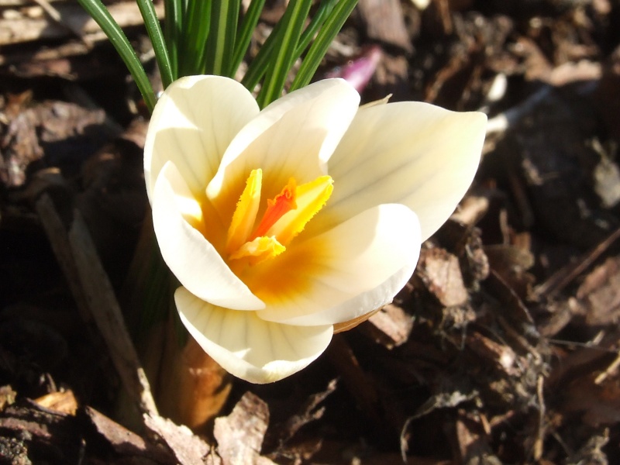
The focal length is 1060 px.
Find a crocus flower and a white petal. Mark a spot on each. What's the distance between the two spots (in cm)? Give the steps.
Crocus flower: pixel (295, 211), depth ≈ 14.0 cm
White petal: pixel (404, 162), depth ≈ 14.0 cm
Offset across the image ≈ 1.6 cm
Depth offset = 14.0 - 14.0 = 0.0 cm
Straight-line distance = √(offset across the image² + depth offset²) = √(1.6² + 0.0²) = 1.6 cm
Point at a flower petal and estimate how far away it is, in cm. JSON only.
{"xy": [342, 269], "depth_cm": 13.7}
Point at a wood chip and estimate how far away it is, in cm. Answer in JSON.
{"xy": [442, 276], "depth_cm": 17.1}
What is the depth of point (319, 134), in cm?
13.8
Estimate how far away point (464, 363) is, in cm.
17.3
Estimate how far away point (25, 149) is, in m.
0.182
